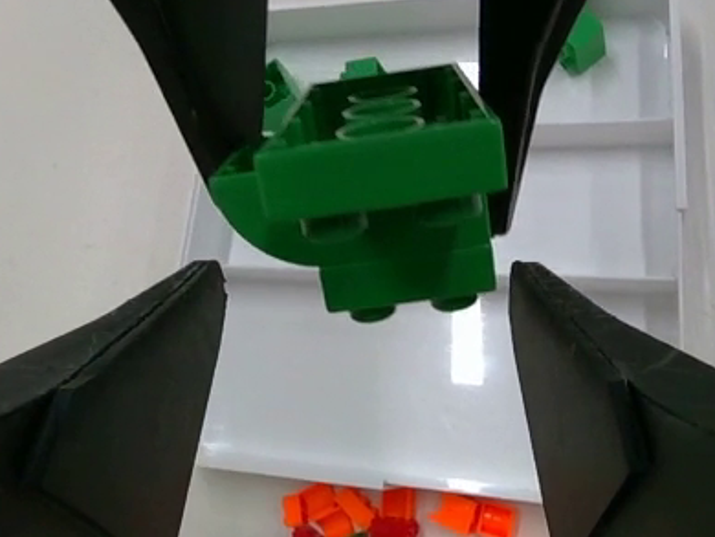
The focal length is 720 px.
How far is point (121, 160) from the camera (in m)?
0.50
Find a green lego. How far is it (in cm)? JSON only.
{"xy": [585, 46], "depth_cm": 38.3}
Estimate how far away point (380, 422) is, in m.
0.38
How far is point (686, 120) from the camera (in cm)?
38.6
